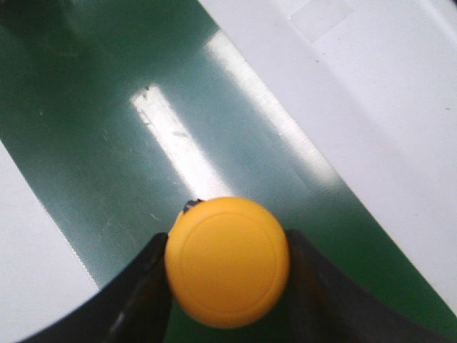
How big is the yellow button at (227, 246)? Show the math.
Real size ≈ 3.6 cm
Opposite edges: (227, 197), (227, 327)
Size in the image = 327 − 197 = 130 px
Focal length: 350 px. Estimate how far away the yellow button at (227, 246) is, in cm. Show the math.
Depth = focal length × real size ÷ size in the image = 350 × 3.6 ÷ 130 = 9.7 cm
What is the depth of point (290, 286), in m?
0.103
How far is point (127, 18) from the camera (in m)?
0.225
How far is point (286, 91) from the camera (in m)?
0.290
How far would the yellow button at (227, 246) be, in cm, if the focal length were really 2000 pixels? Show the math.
Depth = focal length × real size ÷ size in the image = 2000 × 3.6 ÷ 130 = 55.4 cm
